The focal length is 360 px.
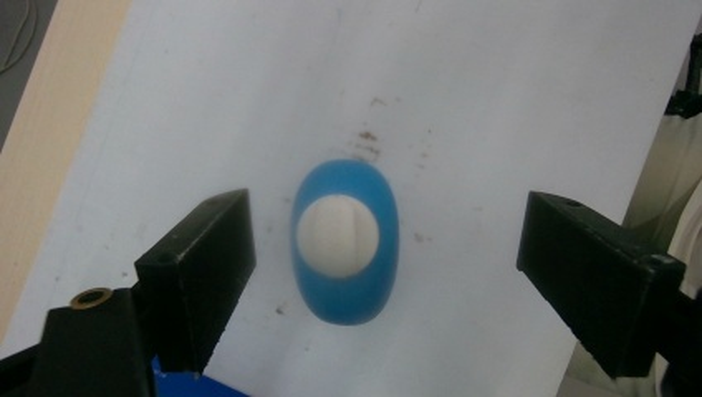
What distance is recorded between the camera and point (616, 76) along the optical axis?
31.5 cm

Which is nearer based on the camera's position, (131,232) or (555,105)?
(555,105)

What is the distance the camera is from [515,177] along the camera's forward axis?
31.8 cm

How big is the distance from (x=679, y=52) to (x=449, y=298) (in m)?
0.296

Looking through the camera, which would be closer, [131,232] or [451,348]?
[451,348]

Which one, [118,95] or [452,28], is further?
[118,95]

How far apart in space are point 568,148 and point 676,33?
0.135 metres

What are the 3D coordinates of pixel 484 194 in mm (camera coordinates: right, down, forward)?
(120, -3, 320)

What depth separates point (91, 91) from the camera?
362 mm

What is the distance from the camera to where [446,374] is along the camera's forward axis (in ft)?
1.043

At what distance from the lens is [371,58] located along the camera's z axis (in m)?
0.329

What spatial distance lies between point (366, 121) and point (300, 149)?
66 mm

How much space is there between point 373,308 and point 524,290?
0.205 metres

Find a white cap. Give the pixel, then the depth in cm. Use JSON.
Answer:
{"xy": [338, 237], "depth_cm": 13.4}

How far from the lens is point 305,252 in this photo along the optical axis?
14.1 cm

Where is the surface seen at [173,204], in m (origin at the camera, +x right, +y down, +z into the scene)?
(-0.168, 0.006, 0.340)

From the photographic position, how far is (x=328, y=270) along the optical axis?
14.0 cm

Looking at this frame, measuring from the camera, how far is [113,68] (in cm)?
34.6
